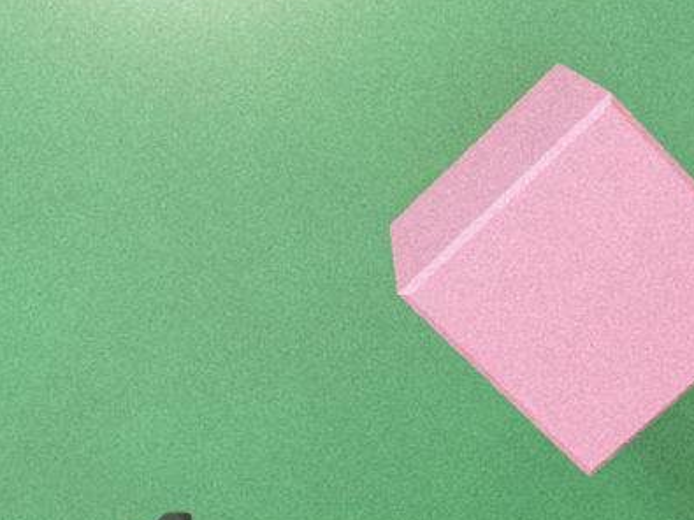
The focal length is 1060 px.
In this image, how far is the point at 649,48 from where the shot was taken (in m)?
0.25

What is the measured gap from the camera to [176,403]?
0.905 ft

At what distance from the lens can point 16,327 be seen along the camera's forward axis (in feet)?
0.89

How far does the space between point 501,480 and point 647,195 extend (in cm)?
10.7

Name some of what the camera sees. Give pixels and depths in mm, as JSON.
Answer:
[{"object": "block", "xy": [582, 267], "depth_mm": 206}]

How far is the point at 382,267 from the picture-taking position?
265 mm

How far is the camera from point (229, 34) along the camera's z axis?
0.817 ft

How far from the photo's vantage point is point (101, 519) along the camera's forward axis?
0.936ft

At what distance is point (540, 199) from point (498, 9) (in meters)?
0.07

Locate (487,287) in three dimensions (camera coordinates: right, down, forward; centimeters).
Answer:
(2.7, 0.5, 20.7)

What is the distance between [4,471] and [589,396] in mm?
157

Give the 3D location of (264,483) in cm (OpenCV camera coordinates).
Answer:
(-2.2, 5.9, 28.2)

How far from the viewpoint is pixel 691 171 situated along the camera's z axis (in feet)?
0.84

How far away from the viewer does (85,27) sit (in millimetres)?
249
